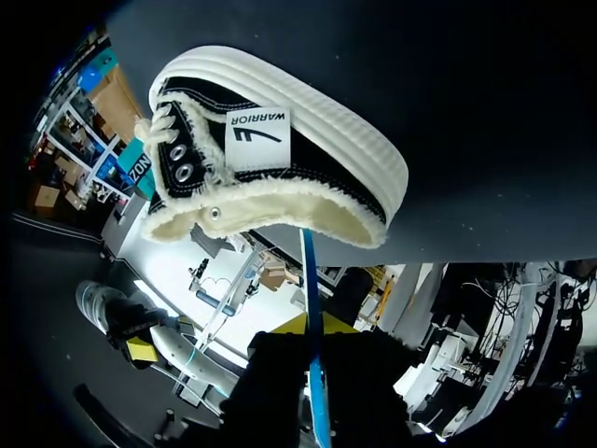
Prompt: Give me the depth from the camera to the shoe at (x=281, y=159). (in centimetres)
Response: 9.2

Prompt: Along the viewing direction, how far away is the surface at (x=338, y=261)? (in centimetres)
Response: 42.0

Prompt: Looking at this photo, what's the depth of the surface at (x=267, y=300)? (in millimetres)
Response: 3146

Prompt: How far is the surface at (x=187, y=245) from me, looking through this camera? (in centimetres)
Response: 290.8

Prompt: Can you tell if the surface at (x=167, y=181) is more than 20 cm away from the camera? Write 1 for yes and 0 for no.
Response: 0

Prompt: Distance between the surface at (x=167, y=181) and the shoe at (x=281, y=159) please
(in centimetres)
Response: 6.5

